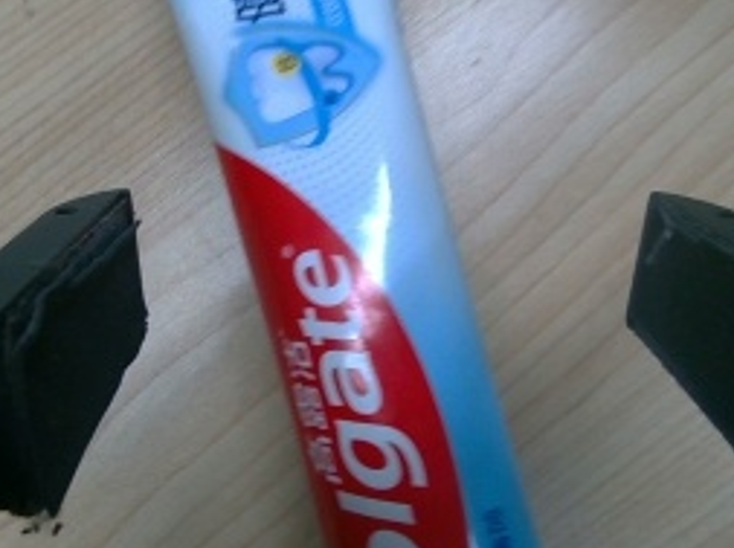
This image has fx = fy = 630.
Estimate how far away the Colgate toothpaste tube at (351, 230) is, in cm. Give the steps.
Physical size ≈ 3.9 cm
Opposite edges: (251, 256), (445, 206)
Apparent size = sqrt((445 - 251)^2 + (256 - 206)^2) = 200 px
Depth = focal length * physical size / apparent size = 630 * 3.9 / 200 = 12.3 cm
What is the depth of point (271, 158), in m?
0.120
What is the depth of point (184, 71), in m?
0.151
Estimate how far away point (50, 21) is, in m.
0.154
